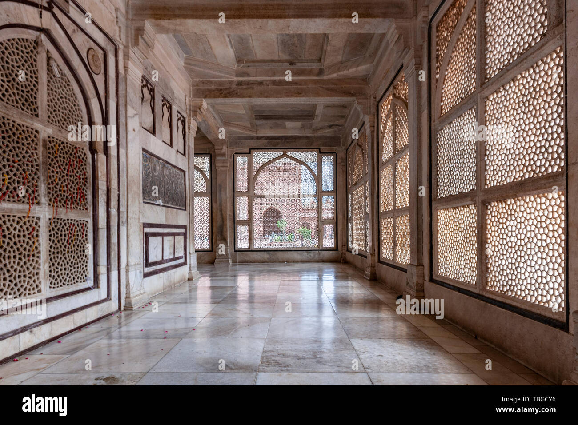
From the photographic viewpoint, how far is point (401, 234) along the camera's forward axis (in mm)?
5344

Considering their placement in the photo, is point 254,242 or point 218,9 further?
point 254,242

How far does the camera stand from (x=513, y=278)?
2.65m

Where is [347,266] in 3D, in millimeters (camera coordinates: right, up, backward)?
(1587, -1466, -9844)

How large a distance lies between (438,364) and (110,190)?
379 cm

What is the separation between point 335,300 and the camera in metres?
4.93

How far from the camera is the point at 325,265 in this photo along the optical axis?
10.1m

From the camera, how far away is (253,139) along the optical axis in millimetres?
11172

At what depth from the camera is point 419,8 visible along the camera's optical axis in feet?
14.5

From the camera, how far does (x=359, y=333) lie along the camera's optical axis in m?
3.32

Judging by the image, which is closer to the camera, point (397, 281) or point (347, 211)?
point (397, 281)

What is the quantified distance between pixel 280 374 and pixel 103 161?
10.2 feet

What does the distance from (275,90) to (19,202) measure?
5184 mm

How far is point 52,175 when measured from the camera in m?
3.26

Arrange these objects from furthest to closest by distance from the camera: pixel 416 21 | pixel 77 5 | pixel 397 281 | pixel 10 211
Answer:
pixel 397 281 > pixel 416 21 > pixel 77 5 > pixel 10 211

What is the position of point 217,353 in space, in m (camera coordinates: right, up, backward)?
(-0.55, -1.09, -2.80)

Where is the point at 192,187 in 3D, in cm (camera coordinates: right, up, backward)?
(-192, 49, -715)

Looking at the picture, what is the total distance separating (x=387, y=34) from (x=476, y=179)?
2814 millimetres

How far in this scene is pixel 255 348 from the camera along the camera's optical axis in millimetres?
2900

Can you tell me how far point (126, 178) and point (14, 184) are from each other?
5.65ft

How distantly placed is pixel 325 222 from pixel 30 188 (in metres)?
8.94

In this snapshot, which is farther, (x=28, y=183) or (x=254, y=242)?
(x=254, y=242)

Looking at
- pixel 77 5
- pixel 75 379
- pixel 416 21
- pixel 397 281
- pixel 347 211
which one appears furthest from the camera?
pixel 347 211
